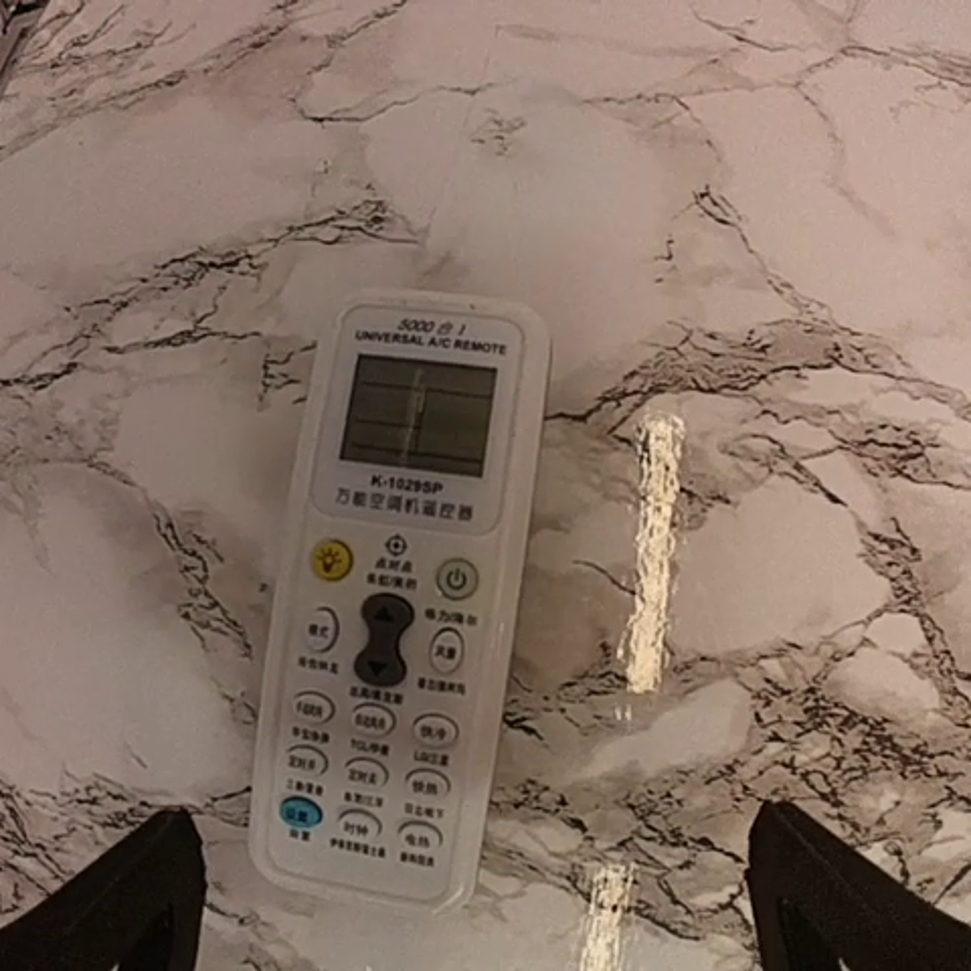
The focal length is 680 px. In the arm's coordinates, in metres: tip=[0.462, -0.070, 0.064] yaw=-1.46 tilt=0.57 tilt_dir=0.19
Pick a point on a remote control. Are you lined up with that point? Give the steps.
Remote control: at (389, 646)
Spot straight below the gripper: (484, 794)
Error right in the image: about -0.017 m
Error up in the image: about 0.030 m
Image right, in the arm's axes = (cos(yaw), sin(yaw)) = (cos(-1.46), sin(-1.46)) = (0.111, -0.994)
Image up, in the arm's axes = (-sin(yaw), cos(yaw)) = (0.994, 0.111)
Move = error right * image right + error up * image up = -0.017 * (0.111, -0.994) + 0.030 * (0.994, 0.111) = (0.028, 0.020) m
New position = tip + move = (0.462, -0.070) + (0.028, 0.020) = (0.490, -0.050) m
Distance to move = sqrt(0.028^2 + 0.020^2) = 0.034 m
Lined up (within 0.02 m)? 0.034 >= 0.02, so no
